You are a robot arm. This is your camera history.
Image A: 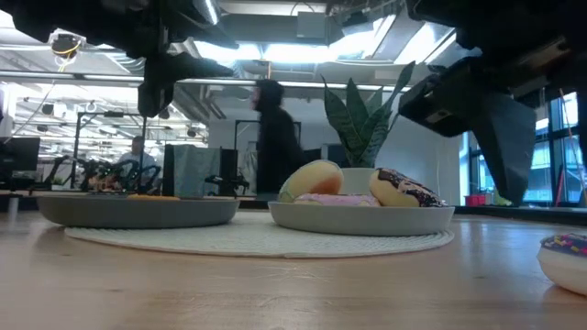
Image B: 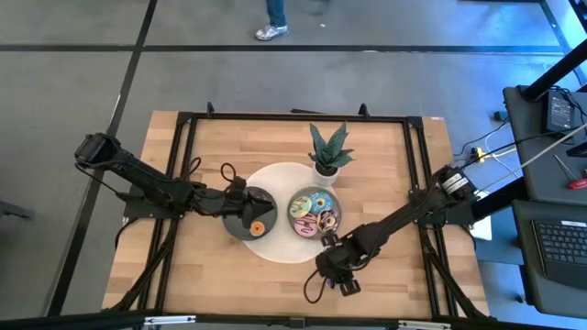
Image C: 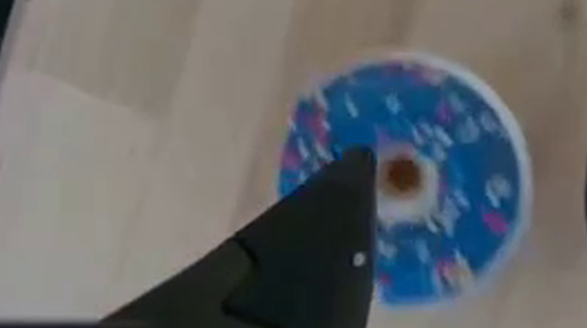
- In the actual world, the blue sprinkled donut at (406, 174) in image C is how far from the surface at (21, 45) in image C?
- Estimated: 8.4 centimetres.
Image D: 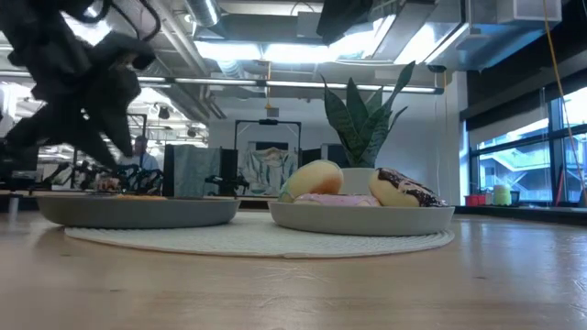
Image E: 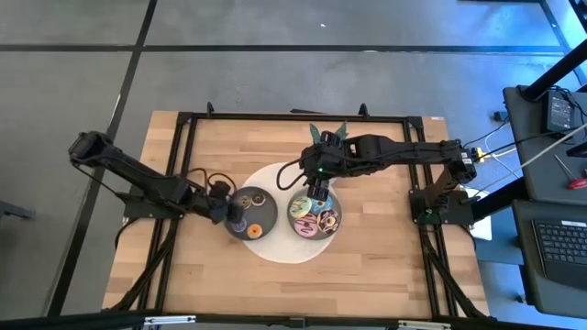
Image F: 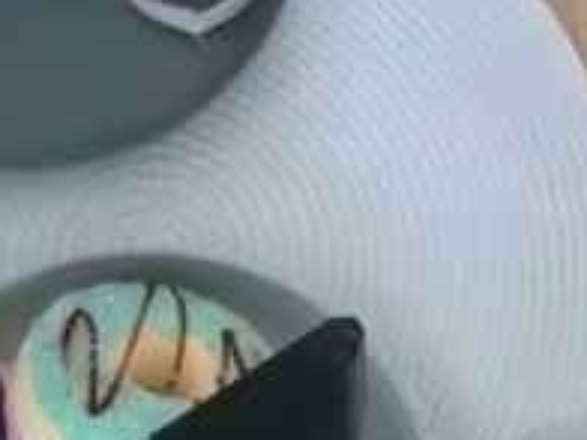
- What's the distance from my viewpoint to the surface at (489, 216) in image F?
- About 36.0 centimetres.
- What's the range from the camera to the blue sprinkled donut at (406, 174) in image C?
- Somewhere near 10.7 centimetres.
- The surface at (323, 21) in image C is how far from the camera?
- I'd say 12.7 centimetres.
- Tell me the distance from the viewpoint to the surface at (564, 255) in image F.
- Roughly 35.9 centimetres from the viewpoint.
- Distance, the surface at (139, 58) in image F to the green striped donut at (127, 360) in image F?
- Best guess: 12.0 centimetres.
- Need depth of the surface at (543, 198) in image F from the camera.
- Depth: 36.3 centimetres.
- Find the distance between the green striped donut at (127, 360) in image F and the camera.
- The green striped donut at (127, 360) in image F sits about 29.5 centimetres away.
